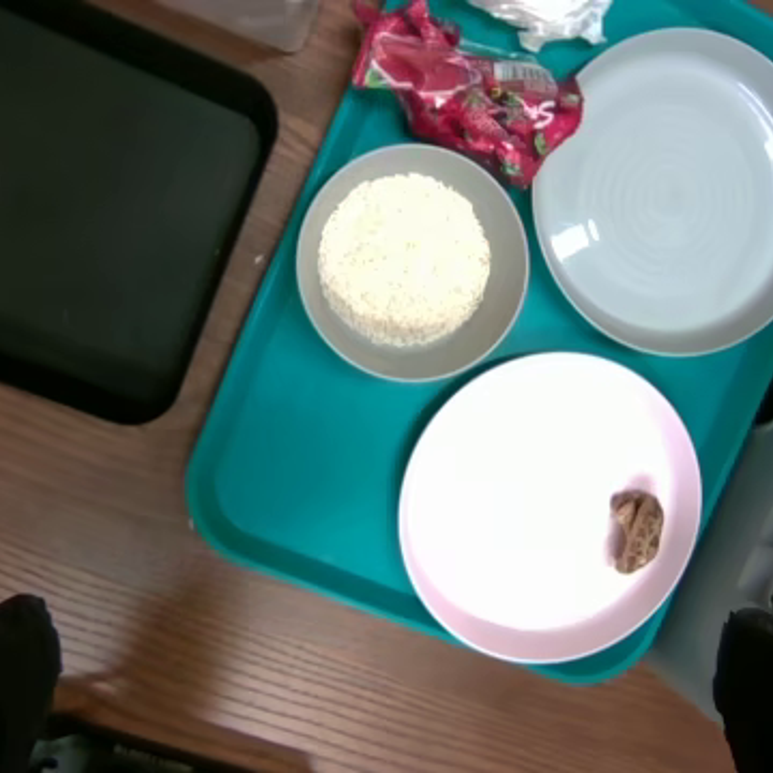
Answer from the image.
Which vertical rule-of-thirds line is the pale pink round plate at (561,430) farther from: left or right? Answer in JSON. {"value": "left"}
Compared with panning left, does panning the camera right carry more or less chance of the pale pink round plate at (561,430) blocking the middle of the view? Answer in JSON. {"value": "more"}
